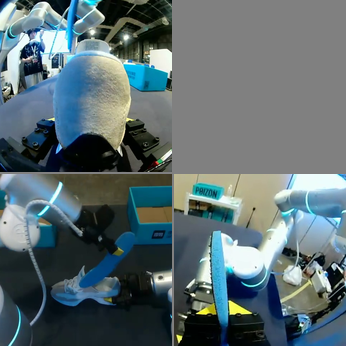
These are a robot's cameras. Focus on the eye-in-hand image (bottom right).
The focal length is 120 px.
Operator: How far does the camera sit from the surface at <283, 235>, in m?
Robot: Roughly 0.473 m.
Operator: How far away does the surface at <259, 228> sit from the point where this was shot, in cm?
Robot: Close to 215.7 cm.
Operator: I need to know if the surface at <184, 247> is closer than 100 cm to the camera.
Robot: yes
